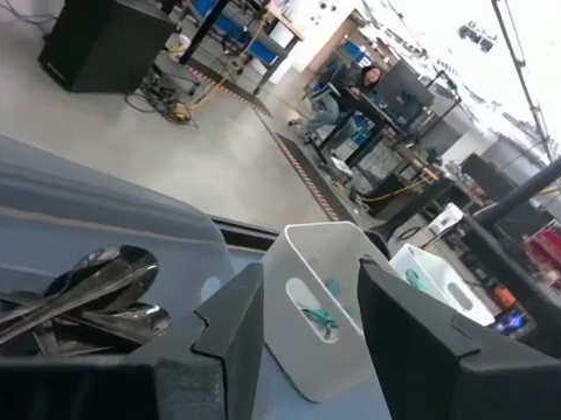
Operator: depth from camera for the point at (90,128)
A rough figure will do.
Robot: 6 feet.
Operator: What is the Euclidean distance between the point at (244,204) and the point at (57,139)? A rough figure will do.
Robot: 4 feet.
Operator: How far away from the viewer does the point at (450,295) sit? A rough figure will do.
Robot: 2 feet.
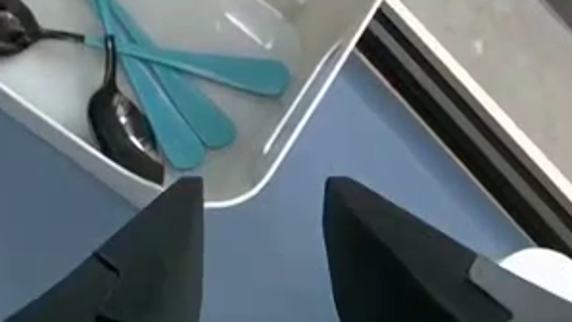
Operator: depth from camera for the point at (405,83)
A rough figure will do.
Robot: 1 foot.
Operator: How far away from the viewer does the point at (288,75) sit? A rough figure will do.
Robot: 1 foot.
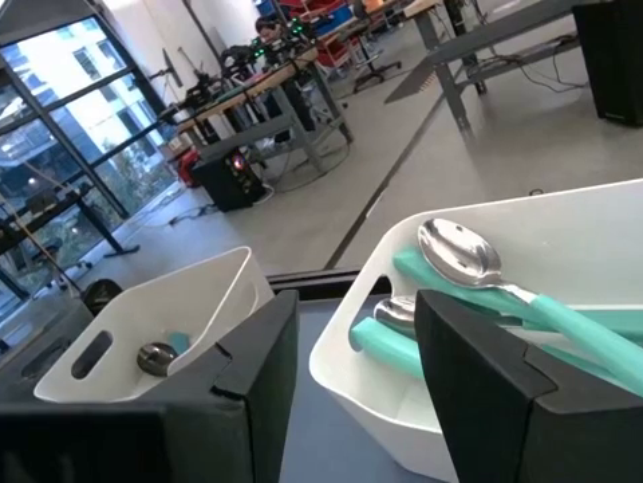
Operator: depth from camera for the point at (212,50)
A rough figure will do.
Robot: 13 feet.
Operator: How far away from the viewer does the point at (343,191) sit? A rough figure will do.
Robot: 10 feet.
